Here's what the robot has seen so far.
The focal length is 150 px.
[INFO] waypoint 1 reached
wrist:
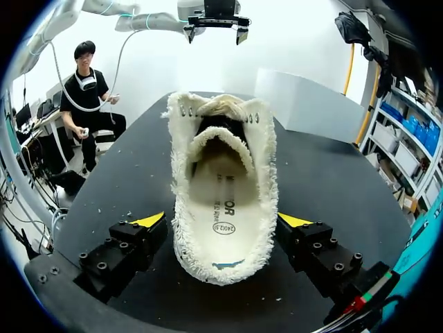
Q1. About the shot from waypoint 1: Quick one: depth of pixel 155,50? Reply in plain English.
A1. The camera is 106.3cm from pixel 155,50.

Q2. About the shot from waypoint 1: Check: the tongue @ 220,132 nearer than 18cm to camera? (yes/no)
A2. Yes.

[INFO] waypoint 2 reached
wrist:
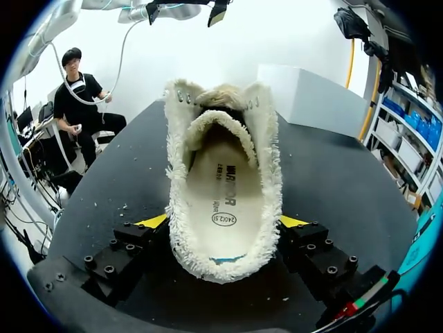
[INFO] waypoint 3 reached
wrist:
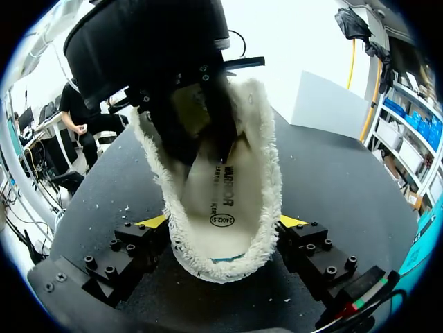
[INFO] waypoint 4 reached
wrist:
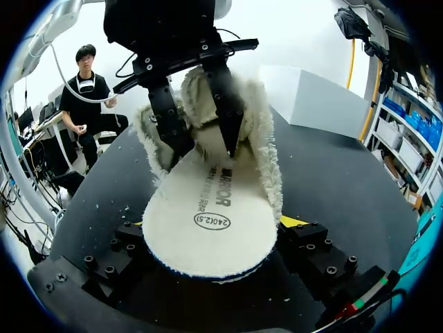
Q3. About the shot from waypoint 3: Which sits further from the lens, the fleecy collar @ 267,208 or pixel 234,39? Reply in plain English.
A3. Looks like pixel 234,39.

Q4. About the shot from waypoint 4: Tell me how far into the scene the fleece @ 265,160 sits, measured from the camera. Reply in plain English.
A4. The camera is 9.2cm from the fleece @ 265,160.

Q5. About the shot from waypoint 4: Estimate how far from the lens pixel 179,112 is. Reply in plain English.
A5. Approximately 12.6cm.

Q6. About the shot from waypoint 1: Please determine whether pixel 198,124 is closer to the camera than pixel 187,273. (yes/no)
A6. No.

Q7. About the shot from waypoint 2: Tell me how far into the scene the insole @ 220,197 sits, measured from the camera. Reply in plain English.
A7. 11.0cm or so.

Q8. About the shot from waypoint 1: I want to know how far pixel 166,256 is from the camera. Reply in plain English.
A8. It's about 10.1cm away.

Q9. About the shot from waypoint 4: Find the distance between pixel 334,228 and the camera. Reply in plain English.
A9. Pixel 334,228 sits about 11.2cm away.

